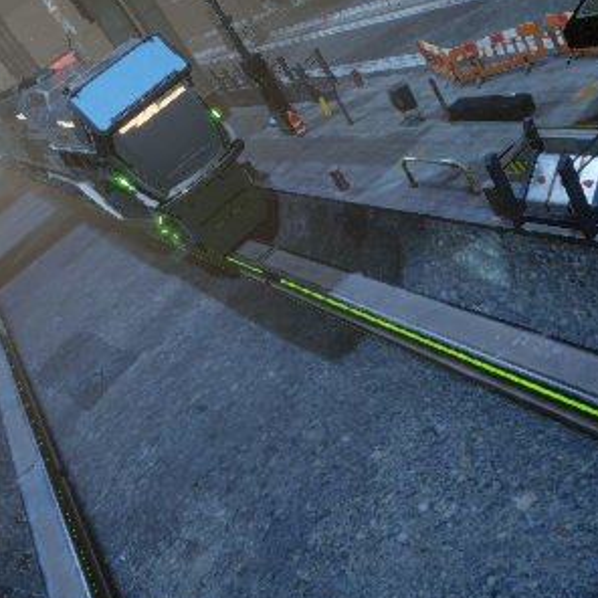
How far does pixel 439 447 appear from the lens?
29.7 ft

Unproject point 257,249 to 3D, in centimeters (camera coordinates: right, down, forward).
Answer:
(-101, -118, 1501)

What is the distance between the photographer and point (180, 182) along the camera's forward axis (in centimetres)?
1431

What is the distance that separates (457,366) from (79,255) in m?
19.1

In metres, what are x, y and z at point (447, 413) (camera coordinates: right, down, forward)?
(2.07, 1.60, 9.43)

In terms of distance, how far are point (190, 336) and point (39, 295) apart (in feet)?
37.5

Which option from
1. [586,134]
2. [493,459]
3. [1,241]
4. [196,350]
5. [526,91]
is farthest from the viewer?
[1,241]

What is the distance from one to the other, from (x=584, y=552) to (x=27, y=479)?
10.1 m

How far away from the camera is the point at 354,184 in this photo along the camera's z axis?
13979 mm

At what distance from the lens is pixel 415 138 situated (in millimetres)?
14135

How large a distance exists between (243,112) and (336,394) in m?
15.7

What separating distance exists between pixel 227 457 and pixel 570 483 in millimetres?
5587

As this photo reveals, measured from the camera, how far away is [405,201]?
12302 millimetres

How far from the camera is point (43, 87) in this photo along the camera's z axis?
25.2m

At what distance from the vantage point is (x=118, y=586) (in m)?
10.2

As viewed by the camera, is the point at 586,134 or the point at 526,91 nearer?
the point at 586,134

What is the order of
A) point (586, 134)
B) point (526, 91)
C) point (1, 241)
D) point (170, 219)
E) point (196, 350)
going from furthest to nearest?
1. point (1, 241)
2. point (170, 219)
3. point (196, 350)
4. point (526, 91)
5. point (586, 134)

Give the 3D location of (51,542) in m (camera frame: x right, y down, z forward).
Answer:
(-4.15, 4.03, 10.71)

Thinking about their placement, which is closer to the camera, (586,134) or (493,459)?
(493,459)

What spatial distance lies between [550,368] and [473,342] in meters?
1.22

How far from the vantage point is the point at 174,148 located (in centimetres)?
1509

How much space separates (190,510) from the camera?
35.0 feet

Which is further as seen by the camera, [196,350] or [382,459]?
[196,350]
